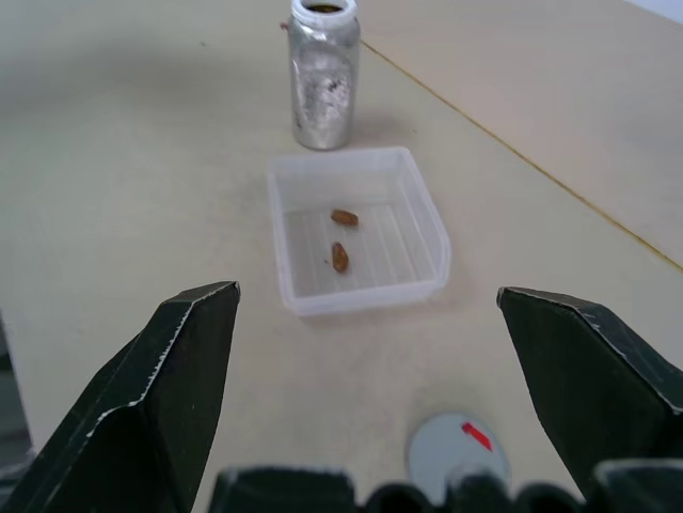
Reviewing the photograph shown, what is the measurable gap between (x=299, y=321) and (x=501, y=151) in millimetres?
238

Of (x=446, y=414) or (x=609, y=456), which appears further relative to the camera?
(x=446, y=414)

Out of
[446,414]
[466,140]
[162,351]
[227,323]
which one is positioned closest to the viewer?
[162,351]

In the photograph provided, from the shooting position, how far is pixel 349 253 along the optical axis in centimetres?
28.6

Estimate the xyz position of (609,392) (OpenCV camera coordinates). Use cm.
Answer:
(4.4, 2.2, 6.7)

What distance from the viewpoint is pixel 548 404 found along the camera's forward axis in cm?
8.5

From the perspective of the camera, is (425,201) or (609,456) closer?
(609,456)

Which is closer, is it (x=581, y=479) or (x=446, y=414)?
(x=581, y=479)

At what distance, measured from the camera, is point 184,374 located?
69 millimetres

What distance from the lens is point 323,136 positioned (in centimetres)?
34.7

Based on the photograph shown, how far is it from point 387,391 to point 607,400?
0.575 feet

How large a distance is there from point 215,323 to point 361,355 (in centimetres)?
17.2

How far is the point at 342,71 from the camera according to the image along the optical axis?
30.7cm

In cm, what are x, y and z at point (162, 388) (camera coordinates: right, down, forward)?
(-2.6, 2.0, 6.2)

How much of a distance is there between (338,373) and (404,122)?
0.245 metres

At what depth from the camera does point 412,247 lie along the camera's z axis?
0.293 m

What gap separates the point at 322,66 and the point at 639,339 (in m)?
0.281

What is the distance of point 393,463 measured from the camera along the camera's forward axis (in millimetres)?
212

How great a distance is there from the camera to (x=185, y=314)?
73 millimetres

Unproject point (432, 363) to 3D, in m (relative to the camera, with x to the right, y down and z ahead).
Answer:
(0.056, 0.063, 0.245)

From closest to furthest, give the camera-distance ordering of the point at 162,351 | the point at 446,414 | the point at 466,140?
1. the point at 162,351
2. the point at 446,414
3. the point at 466,140

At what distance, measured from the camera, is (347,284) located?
27.0 cm

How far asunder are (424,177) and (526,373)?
0.874 ft
